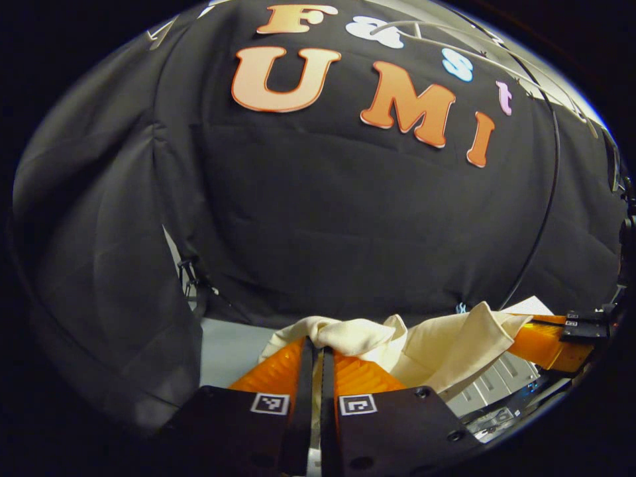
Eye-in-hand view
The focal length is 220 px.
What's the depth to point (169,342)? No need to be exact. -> The distance between the lens and point (169,342) is 553 mm.
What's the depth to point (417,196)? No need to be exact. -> The distance between the lens and point (417,196) is 699 mm.
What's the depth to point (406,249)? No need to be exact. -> The distance between the lens and point (406,249) is 828 mm.
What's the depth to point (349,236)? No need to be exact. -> The distance between the lens and point (349,236) is 772 mm.
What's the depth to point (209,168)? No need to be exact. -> The distance between the lens and point (209,168) is 596 mm.
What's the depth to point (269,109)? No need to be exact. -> The distance between the lens and point (269,109) is 513 mm.
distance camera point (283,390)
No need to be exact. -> The distance from the camera to point (283,390) is 74 mm.
